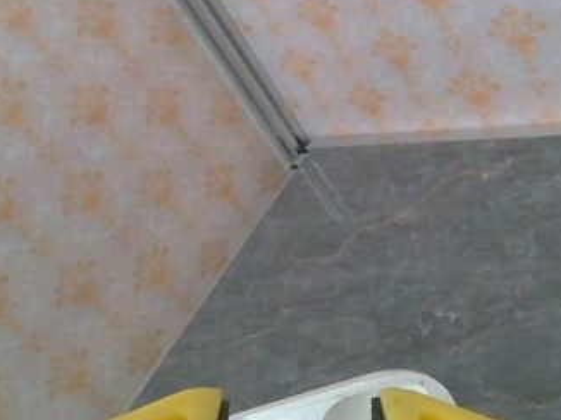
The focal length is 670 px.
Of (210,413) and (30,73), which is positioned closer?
(210,413)

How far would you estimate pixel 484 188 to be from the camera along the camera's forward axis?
0.633m

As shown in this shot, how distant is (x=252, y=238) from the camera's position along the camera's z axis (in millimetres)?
785

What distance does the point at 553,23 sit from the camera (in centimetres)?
59.0

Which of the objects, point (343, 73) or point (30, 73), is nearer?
point (30, 73)

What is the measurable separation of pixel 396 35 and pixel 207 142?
0.274 metres

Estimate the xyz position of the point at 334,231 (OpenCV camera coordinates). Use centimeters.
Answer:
(5.7, 2.2, 71.0)

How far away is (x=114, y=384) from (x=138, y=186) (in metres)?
0.220

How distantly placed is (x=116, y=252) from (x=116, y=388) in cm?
14.9

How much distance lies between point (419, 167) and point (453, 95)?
3.51 inches

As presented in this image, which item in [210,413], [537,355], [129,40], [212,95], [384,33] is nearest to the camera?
[210,413]

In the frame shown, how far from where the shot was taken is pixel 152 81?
30.72 inches

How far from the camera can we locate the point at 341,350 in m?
0.585

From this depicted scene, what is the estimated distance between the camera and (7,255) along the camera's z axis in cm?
67.0

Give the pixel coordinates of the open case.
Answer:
(422, 391)

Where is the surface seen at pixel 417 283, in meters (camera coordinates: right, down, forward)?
(0.120, 0.064, 0.592)

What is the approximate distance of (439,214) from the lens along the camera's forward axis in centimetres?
64.2

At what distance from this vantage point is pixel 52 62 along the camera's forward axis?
694 millimetres
